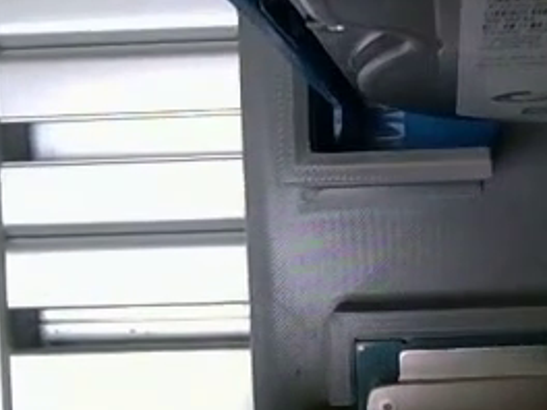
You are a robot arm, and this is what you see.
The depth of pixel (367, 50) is 86 millimetres.
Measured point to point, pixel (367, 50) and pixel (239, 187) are 90 millimetres apart.
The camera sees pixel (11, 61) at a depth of 184 millimetres.
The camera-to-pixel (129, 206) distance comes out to 180 millimetres.
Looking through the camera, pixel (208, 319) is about 176 millimetres away.
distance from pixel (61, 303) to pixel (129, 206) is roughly 26 millimetres
